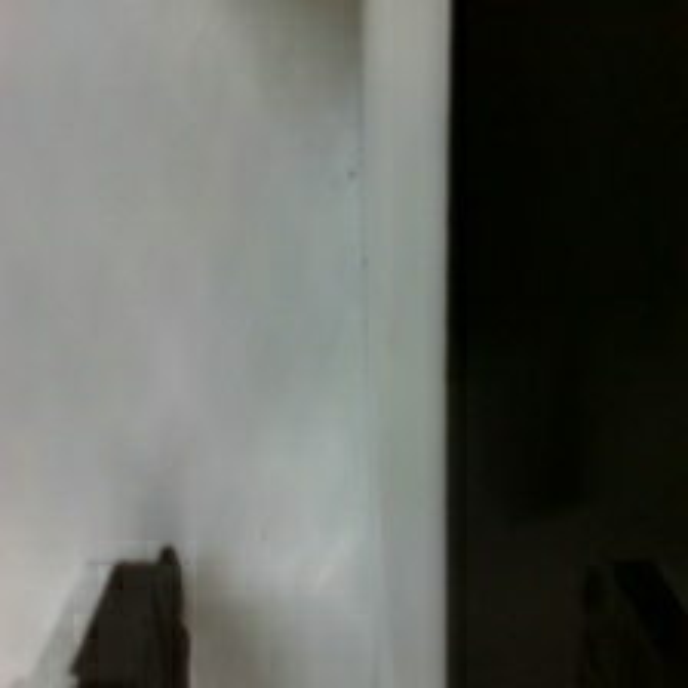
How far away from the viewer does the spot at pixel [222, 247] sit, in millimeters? 82 mm
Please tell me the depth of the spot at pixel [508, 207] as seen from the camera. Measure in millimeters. 75 mm
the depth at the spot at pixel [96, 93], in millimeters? 76 mm
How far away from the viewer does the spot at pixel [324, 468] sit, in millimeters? 90 mm
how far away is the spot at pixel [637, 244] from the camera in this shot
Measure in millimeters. 79 mm
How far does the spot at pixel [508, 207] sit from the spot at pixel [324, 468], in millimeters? 41 mm
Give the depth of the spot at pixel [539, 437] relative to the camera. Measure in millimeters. 82 mm
